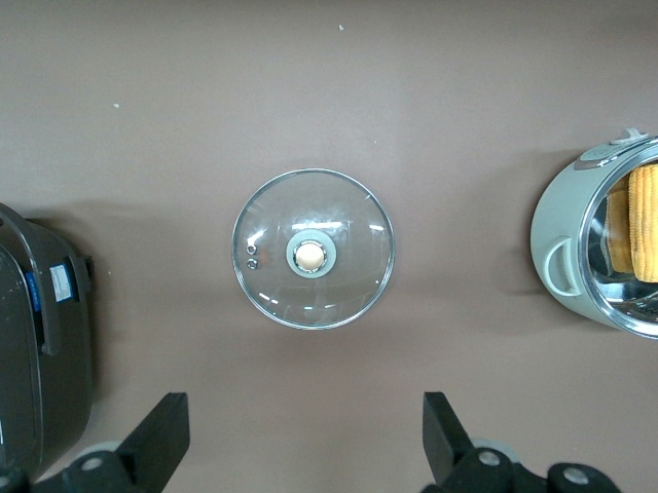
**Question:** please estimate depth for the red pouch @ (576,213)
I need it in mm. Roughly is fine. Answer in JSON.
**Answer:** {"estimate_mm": null}

**Question:** Find any corn and give the pixel. Answer in JSON.
**Answer:** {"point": [642, 221]}

